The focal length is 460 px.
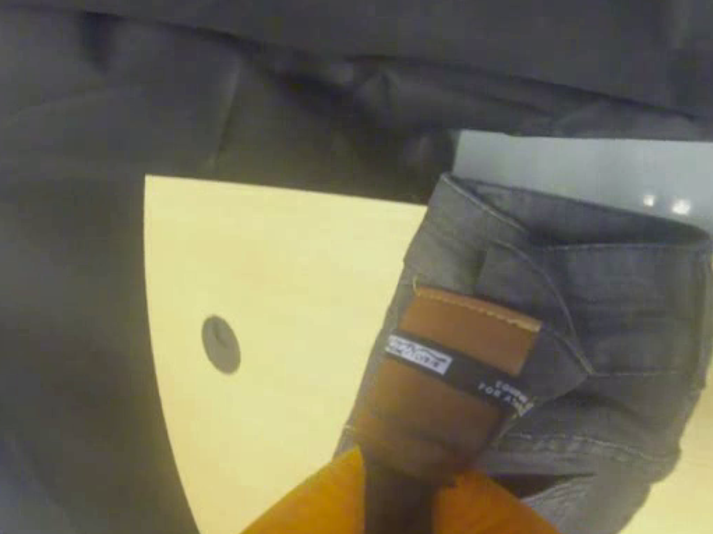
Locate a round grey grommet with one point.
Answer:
(222, 343)

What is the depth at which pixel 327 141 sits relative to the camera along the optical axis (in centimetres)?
74.5

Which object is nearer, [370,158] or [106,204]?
[106,204]

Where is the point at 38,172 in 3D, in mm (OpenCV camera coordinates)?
(-365, -118, 404)

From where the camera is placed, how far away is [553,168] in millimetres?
849

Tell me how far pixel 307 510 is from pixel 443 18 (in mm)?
472

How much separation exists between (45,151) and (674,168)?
1.013 metres

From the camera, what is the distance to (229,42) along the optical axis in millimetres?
516

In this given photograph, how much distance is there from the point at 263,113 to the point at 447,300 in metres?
0.596

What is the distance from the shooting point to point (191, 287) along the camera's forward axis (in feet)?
1.380

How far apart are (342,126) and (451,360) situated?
735mm

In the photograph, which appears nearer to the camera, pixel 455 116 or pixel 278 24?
pixel 278 24

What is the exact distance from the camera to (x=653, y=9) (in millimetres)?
287

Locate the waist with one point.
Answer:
(607,307)

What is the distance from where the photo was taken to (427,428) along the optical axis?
0.368ft

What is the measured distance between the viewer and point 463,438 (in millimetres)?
108

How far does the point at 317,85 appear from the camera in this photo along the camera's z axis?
70.0 centimetres

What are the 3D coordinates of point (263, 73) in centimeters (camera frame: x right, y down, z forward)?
(-14.4, -32.3, 59.6)

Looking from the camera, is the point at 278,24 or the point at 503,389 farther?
the point at 278,24
